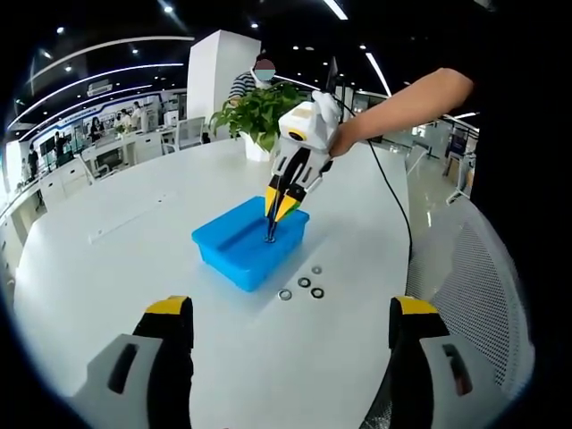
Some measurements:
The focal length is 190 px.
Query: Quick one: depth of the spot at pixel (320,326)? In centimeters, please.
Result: Maybe 20.7 centimeters.
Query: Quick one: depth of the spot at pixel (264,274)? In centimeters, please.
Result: Maybe 26.1 centimeters.
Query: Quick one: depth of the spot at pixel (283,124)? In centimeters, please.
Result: Maybe 23.7 centimeters.
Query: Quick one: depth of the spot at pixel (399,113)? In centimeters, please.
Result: Maybe 23.5 centimeters.
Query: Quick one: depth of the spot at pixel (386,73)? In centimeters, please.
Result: Maybe 330.4 centimeters.
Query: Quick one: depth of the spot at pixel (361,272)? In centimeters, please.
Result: Maybe 29.1 centimeters.
